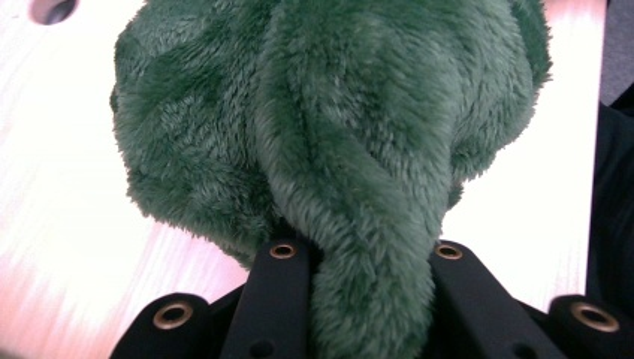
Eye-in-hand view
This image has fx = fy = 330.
**Depth comparison between the spot at (142, 244) and the green plush toy at (337, 150): which is farther?**
the spot at (142, 244)

**The spot at (404, 174) is how far from the camera? No need to be exact. Don't use digits.**
seventy-five millimetres

**between the spot at (391, 331) and the spot at (219, 18) which is further from camera**
the spot at (219, 18)

